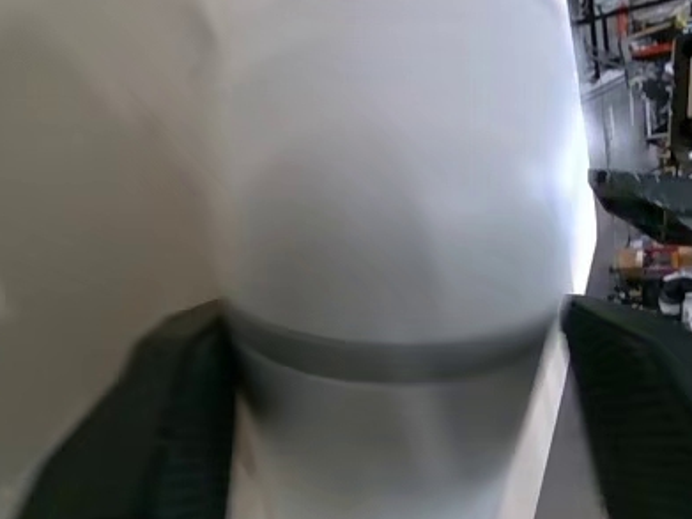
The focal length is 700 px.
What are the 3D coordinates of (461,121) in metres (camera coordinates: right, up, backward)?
(0.012, 0.014, -0.072)

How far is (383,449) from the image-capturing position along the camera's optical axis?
8.3 centimetres

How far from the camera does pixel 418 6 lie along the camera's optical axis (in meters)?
0.08

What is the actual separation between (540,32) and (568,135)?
0.040 feet

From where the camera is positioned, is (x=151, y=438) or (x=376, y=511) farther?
(x=376, y=511)

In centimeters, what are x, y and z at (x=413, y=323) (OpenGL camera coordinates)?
(0.7, -0.7, -7.4)

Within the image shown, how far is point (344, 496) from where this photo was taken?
0.09m

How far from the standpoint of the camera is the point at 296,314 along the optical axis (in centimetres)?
7.6

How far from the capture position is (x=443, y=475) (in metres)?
0.09

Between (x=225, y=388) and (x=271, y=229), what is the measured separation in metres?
0.02

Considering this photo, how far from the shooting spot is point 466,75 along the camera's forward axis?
7.4cm

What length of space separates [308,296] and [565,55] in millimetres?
43

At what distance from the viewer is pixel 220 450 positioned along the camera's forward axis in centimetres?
8.3

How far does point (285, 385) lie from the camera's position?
82 millimetres

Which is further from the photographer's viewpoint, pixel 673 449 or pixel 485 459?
pixel 485 459

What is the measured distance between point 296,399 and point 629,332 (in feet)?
0.13

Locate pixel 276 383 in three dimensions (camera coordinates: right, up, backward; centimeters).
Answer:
(-0.8, -1.5, -8.3)

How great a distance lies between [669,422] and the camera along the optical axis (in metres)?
0.07

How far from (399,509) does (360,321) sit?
0.03 meters

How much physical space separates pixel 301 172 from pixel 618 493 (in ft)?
0.16
